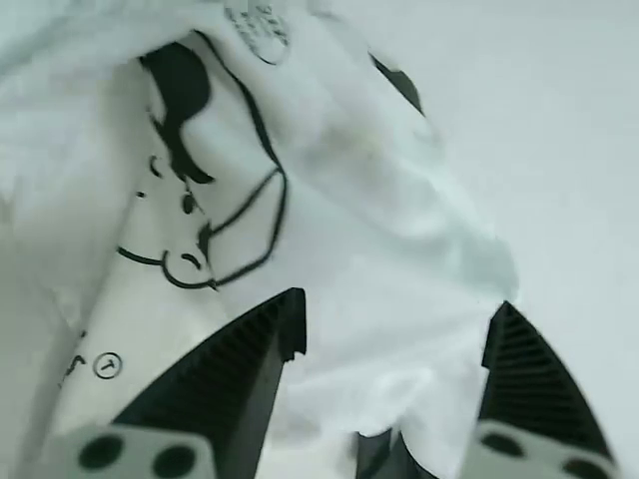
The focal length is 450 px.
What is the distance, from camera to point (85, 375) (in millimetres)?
210

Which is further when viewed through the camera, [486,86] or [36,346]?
[486,86]

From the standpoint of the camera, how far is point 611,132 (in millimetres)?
265

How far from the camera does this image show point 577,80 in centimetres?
26.1

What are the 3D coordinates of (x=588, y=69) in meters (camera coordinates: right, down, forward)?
(0.151, -0.099, 0.263)

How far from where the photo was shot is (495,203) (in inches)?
9.80

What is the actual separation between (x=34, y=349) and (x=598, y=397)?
296mm

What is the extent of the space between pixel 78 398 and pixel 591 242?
28.2 centimetres

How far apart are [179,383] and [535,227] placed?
0.226 meters

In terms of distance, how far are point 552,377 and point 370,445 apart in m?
0.153

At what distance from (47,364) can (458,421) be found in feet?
0.612

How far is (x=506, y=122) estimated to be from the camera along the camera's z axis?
0.252 meters

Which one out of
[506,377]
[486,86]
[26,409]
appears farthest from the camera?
[486,86]

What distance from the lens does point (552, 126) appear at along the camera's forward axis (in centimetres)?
25.7

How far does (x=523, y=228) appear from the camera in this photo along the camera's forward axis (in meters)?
0.252

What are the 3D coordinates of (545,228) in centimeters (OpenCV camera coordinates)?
(12.2, -0.7, 25.5)

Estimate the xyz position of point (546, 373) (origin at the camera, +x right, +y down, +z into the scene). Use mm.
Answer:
(41, 25, 85)

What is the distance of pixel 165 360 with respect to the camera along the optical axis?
0.217 meters

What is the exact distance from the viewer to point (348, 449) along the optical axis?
22.8cm

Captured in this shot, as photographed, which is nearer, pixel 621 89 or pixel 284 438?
pixel 284 438

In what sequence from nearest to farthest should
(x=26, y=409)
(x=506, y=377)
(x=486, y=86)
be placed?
(x=506, y=377)
(x=26, y=409)
(x=486, y=86)

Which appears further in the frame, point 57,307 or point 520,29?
point 520,29

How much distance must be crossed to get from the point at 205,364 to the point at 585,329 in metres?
0.243
